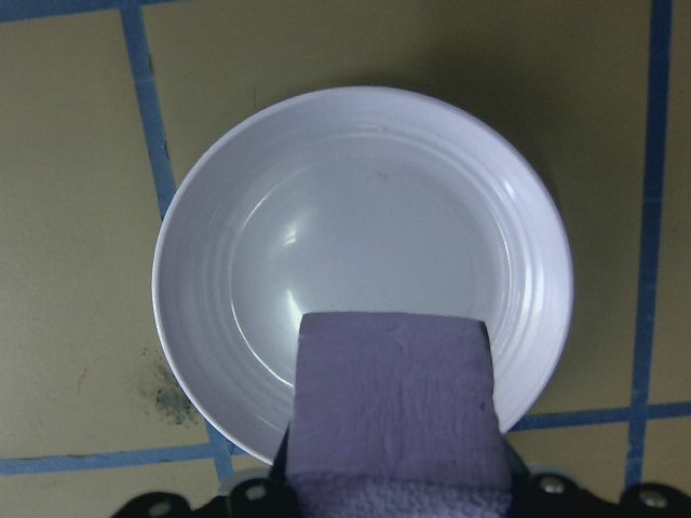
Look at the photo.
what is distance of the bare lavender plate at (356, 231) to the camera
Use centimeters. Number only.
24.9
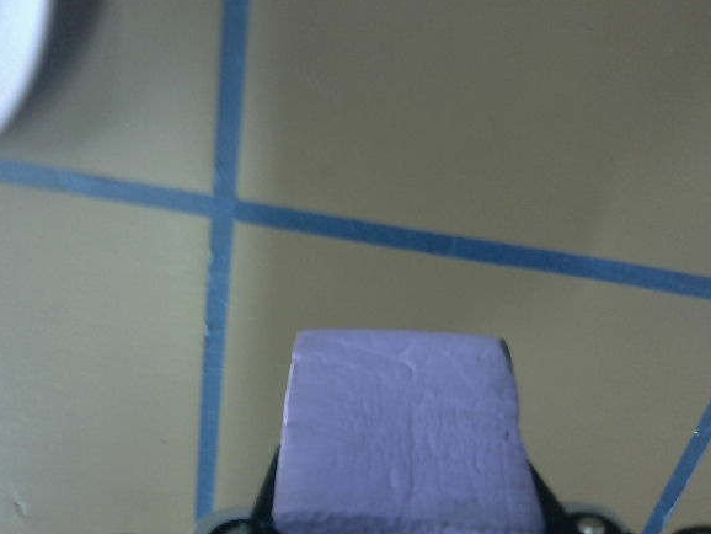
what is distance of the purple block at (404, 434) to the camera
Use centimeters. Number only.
12.5
